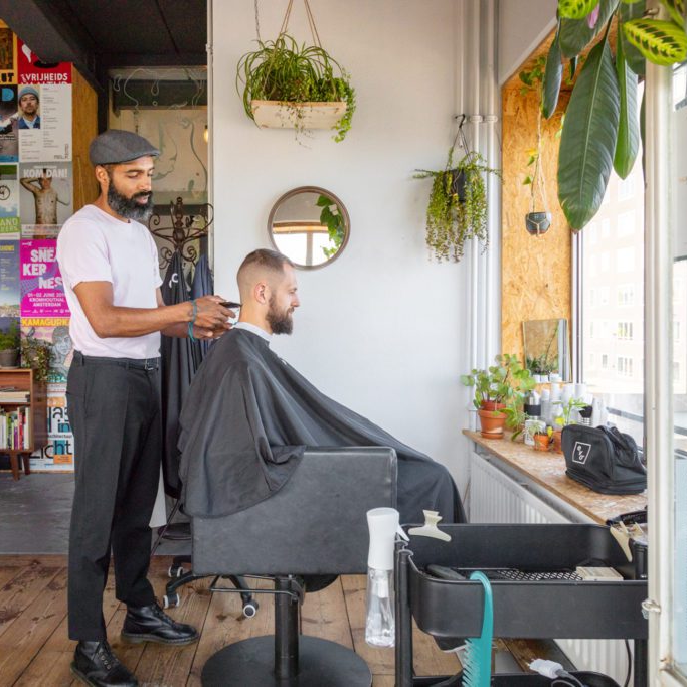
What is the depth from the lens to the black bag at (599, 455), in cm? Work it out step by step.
Edge pixels: (564, 460), (643, 460)
Actual size parallel to the image plane: about 22.1 cm
Apparent size = 643 - 564 = 79 px
Focal length: about 730 px
Depth = focal length * actual size / apparent size = 730 * 22.1 / 79 = 204.2 cm
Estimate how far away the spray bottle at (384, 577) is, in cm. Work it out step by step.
Edge pixels: (387, 507), (384, 647)
Actual size parallel to the image plane: about 22.6 cm
Apparent size = sqrt((387 - 384)^2 + (647 - 507)^2) = 140 px
Depth = focal length * actual size / apparent size = 730 * 22.6 / 140 = 117.8 cm
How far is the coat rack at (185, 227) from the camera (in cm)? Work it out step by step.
Edge pixels: (181, 196), (181, 258)
Actual size parallel to the image plane: about 28.5 cm
Apparent size = 258 - 196 = 62 px
Depth = focal length * actual size / apparent size = 730 * 28.5 / 62 = 335.6 cm
